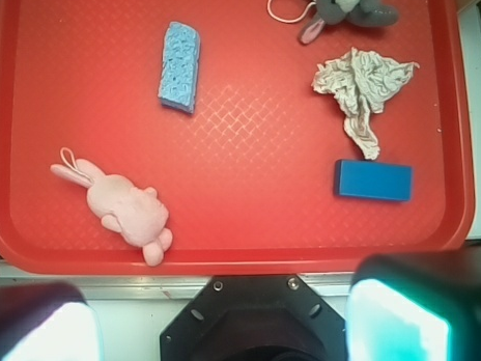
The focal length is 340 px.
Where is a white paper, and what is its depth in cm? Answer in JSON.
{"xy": [360, 87], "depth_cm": 27.0}
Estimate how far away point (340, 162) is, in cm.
28.4
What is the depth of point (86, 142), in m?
0.288
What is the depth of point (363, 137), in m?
0.284
